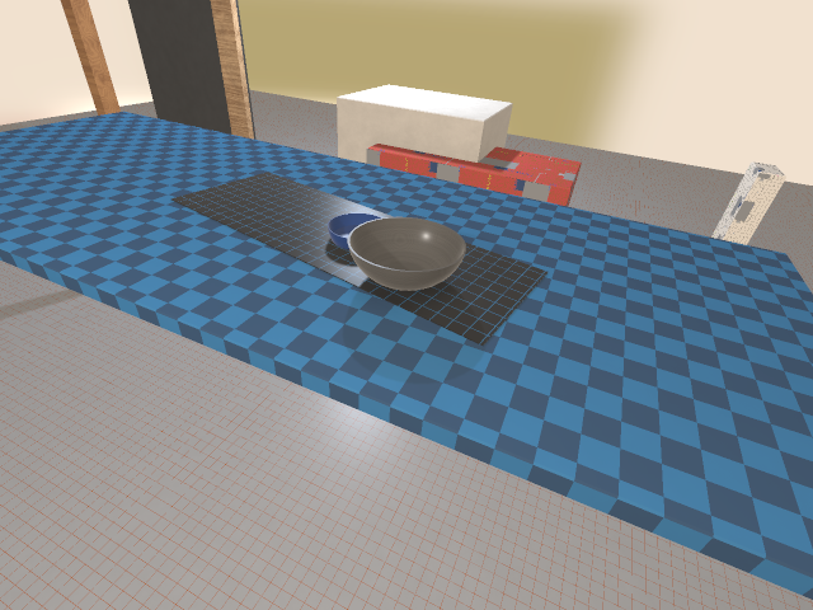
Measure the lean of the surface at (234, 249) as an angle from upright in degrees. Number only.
90
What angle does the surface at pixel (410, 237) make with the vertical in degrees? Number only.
33
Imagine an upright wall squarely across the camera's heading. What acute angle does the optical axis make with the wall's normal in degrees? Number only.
35
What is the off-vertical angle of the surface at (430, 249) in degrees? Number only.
42
